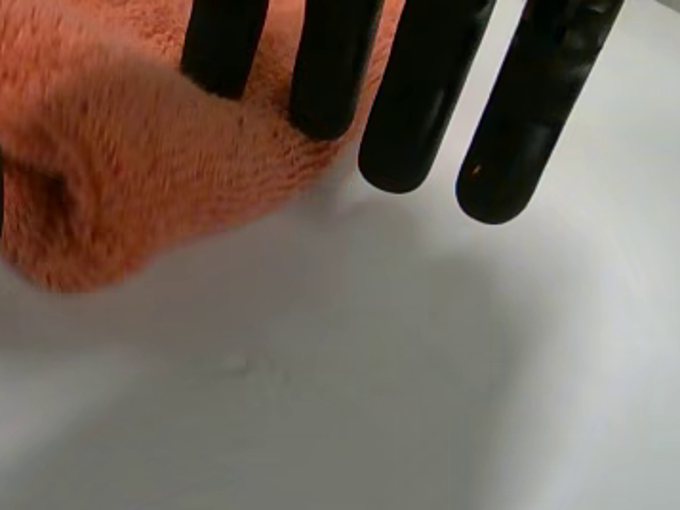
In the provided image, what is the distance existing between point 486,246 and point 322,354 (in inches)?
2.69

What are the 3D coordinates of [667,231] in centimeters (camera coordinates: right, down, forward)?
(9.7, -0.7, 24.0)

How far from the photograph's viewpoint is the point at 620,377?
0.559 feet

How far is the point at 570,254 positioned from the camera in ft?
0.67

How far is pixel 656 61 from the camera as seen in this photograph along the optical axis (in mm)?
407

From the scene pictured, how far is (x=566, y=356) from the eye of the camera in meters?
0.17

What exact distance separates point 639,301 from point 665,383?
1.16 inches

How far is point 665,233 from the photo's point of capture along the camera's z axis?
0.780 ft

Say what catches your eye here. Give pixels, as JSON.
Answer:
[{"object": "towel", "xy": [113, 130]}]

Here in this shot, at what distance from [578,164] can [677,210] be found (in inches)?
1.36

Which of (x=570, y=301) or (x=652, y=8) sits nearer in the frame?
(x=570, y=301)

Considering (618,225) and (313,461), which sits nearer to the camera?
(313,461)

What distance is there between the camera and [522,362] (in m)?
0.16

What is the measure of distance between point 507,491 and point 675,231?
0.14 metres

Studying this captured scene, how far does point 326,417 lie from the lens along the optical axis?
0.418ft

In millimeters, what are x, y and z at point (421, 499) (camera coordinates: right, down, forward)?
(13, 40, 124)

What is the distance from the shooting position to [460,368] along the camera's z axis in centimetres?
15.0

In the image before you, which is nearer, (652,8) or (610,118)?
(610,118)
